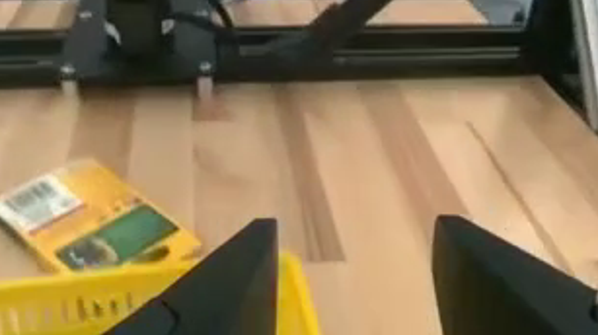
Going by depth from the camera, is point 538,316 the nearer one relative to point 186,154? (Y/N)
Y

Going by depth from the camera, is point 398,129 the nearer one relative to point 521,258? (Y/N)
N

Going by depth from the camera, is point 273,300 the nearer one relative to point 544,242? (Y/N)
Y

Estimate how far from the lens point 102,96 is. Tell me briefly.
Somewhere near 51.2 centimeters.

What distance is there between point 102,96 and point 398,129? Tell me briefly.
About 24.0 centimeters apart.

